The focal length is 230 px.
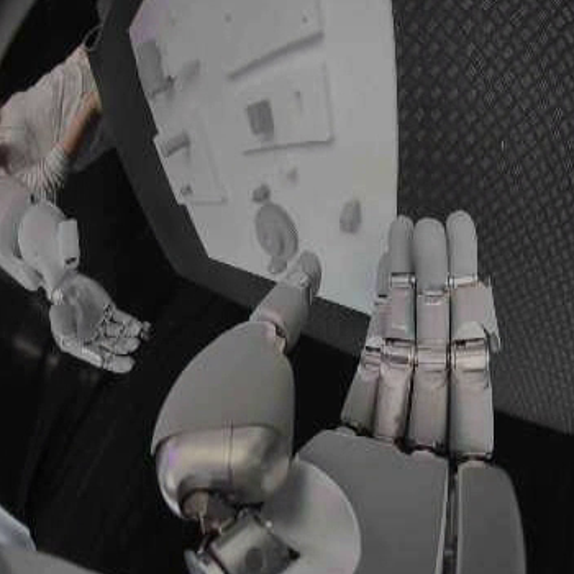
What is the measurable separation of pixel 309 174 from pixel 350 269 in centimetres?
9.0

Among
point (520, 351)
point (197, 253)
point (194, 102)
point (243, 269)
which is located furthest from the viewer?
point (197, 253)

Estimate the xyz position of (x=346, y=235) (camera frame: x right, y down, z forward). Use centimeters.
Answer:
(5.7, -4.1, 20.8)

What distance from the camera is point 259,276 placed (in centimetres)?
36.6

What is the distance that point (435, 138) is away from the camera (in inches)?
4.45

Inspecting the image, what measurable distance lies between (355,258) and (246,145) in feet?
0.475

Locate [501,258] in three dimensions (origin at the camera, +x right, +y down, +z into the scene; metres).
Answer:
(0.157, -0.021, 0.114)

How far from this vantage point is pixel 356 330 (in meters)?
0.287

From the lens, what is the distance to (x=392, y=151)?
0.138 m

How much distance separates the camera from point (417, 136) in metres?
0.121

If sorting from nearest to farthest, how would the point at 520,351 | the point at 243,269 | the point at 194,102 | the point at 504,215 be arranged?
the point at 504,215 < the point at 520,351 < the point at 194,102 < the point at 243,269

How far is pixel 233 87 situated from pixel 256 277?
0.238 metres

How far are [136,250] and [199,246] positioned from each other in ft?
3.518

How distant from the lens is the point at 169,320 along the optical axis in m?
1.385

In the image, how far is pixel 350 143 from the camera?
156 millimetres

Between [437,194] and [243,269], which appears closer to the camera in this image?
[437,194]

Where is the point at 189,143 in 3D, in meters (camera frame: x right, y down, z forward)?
(-0.129, -0.146, 0.256)

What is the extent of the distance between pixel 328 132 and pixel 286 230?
0.342ft

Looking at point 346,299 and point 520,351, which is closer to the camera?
point 520,351

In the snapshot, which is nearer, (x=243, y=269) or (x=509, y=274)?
(x=509, y=274)

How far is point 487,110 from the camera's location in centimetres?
8.0

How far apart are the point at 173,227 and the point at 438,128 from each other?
0.550 m

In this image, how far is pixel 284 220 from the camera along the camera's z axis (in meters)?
0.238
